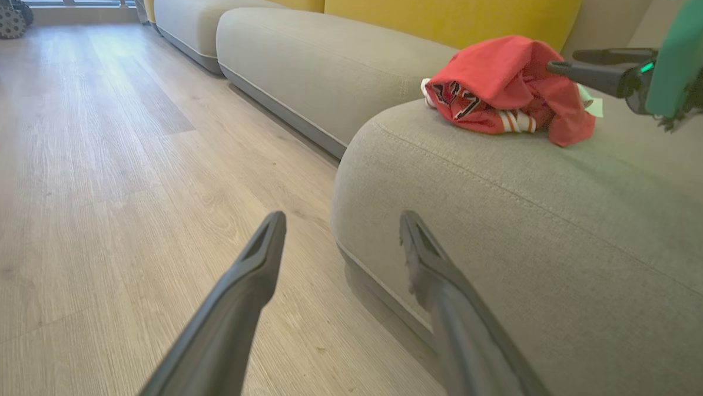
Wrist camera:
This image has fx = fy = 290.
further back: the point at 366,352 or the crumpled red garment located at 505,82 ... point at 366,352
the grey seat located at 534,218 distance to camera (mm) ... 277
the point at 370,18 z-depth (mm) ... 1325
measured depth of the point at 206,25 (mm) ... 1344
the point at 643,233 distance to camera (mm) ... 243
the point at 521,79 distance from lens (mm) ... 311
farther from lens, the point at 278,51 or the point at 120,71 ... point at 120,71
